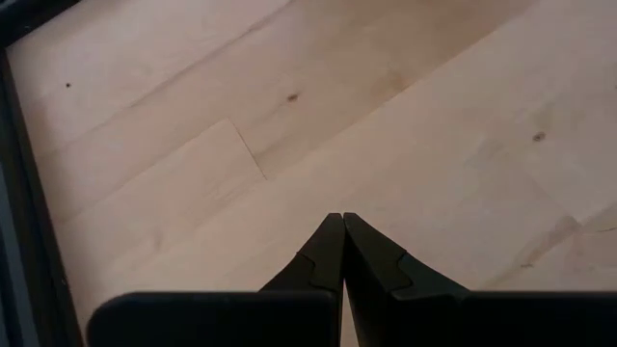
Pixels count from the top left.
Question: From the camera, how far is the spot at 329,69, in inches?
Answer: About 6.8 in.

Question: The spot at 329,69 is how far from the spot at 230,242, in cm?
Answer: About 10.6 cm.

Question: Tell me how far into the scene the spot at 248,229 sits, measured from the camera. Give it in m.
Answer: About 0.151 m.

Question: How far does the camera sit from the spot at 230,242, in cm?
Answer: About 15.1 cm.

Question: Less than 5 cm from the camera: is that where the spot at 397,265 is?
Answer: No.

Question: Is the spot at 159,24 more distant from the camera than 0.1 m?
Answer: Yes.

